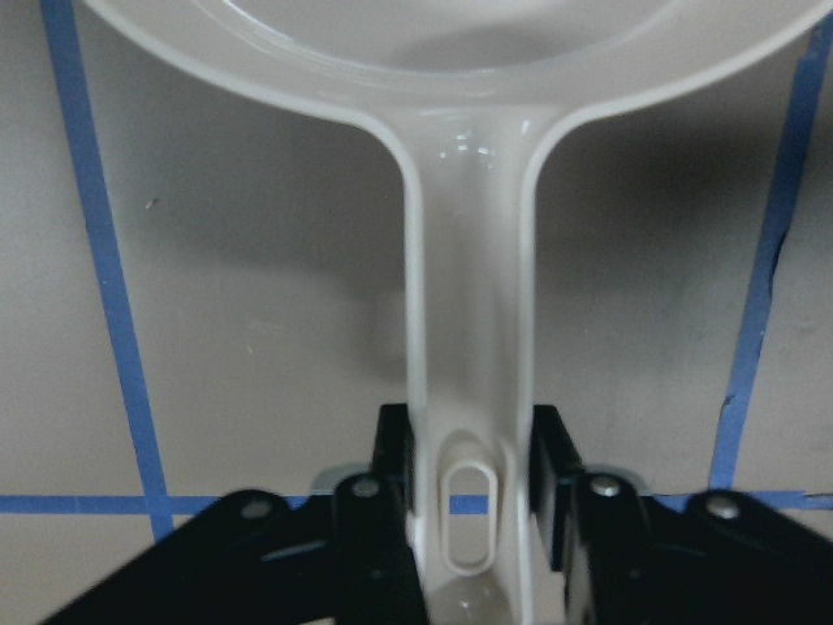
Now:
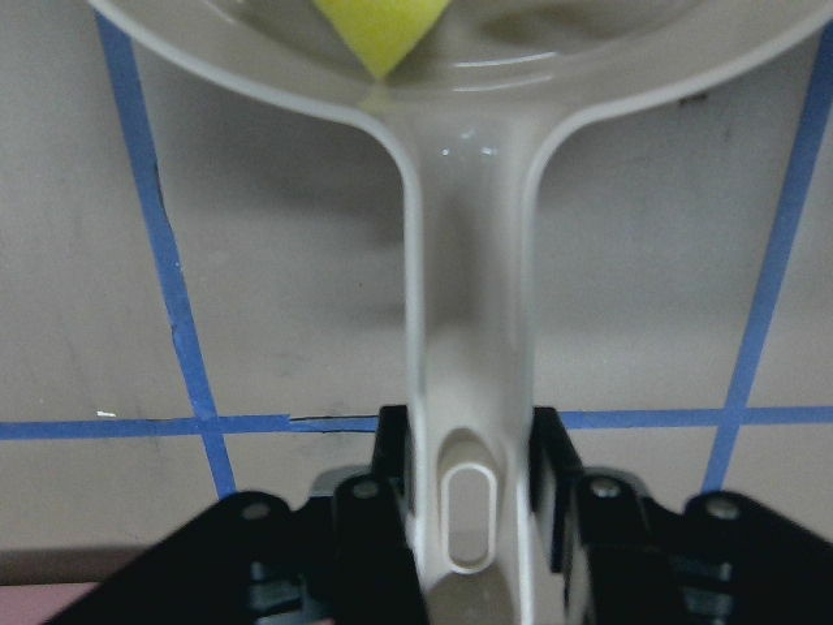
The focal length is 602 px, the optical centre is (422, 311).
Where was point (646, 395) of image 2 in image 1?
out of view
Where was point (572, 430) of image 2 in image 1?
out of view
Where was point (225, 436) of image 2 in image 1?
hidden
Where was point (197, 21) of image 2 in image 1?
out of view
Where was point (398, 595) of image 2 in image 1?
on the gripper
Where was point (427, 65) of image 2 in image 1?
out of view
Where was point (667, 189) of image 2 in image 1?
out of view
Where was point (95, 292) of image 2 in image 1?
[665, 357]
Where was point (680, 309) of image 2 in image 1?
out of view
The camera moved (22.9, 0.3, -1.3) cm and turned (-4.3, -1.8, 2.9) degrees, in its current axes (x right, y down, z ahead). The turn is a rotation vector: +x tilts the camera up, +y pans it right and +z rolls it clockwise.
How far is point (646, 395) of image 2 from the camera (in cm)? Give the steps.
Same point in image 1: out of view, so can't triangulate
Depth by eye ~ 25.9 cm
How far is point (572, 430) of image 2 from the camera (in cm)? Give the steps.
Same point in image 1: out of view, so can't triangulate
Depth by eye ~ 26.7 cm
